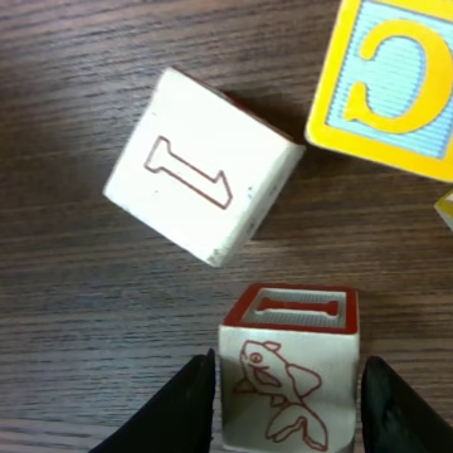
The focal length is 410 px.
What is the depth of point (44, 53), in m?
0.112
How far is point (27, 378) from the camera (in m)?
0.132
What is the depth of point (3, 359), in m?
0.132
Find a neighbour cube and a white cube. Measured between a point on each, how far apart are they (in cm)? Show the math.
Neighbour cube: at (415, 50), depth ≈ 7.0 cm
White cube: at (204, 169), depth ≈ 7.9 cm
Difference in the image plane ≈ 4.3 cm
Depth difference = 7.9 - 7.0 = 0.9 cm
Straight-line distance = √(difference in the image plane² + depth difference²) = √(4.3² + 0.9²) = 4.4 cm
